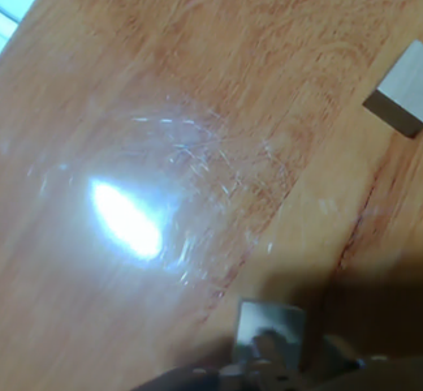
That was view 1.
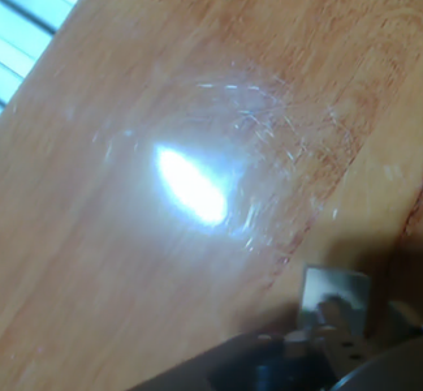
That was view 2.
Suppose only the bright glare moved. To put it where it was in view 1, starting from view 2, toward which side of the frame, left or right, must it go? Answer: Left
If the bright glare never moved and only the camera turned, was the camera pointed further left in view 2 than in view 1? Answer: Yes
